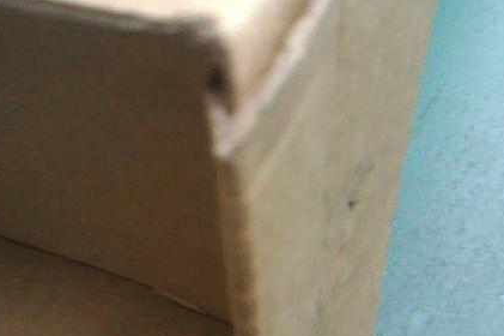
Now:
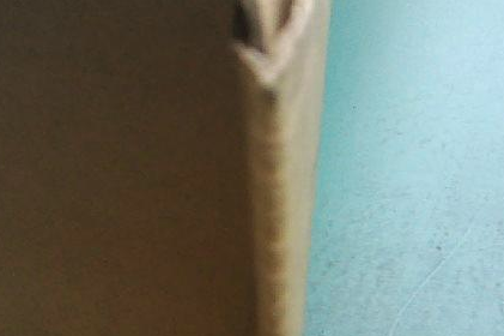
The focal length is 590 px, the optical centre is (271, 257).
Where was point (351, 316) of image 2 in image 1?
[493, 211]
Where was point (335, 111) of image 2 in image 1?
[475, 22]
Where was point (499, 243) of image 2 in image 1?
out of view
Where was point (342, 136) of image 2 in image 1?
[483, 46]
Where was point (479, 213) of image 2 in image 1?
out of view
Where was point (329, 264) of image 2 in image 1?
[470, 165]
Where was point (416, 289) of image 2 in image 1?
out of view
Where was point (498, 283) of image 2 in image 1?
out of view
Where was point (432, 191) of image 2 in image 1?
out of view
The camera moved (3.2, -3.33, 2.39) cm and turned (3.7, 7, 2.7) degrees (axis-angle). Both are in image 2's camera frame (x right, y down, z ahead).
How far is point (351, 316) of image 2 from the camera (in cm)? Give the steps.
Same point in image 1: (493, 211)
Lens distortion: small
With the camera's turn undone = (493, 211) rotated by (-3.7, -7, -2.7) degrees = (412, 242)
Disparity in y = 242 - 316 = -74 px
Pixels from centre = 242 - 257 = -15 px
Depth = (focal length * move down - pixels from centre * move ahead) / disparity = (590 * (-3.33) - (-15) * 2.39) / (-74) = (-1964.7 - (-35.85)) / (-74) = -1928.85 / (-74) = 26.1 cm
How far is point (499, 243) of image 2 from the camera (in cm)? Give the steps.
Same point in image 1: out of view, so can't triangulate
Depth by eye ≈ 28.2 cm
